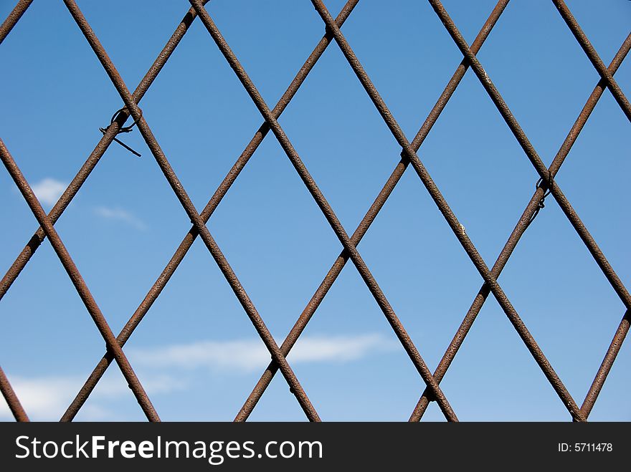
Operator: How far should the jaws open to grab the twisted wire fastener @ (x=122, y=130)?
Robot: 3.4 centimetres
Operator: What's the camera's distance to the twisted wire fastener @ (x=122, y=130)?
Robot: 80.9 centimetres
